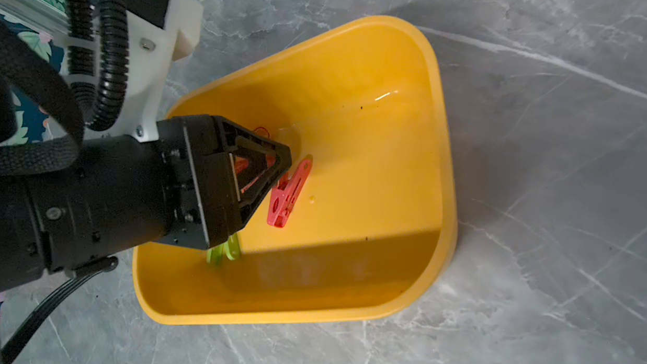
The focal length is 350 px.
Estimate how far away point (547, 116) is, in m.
0.22
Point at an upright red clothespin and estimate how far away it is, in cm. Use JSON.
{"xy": [288, 191], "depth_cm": 25.2}
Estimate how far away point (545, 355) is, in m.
0.19
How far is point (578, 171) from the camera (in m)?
0.20
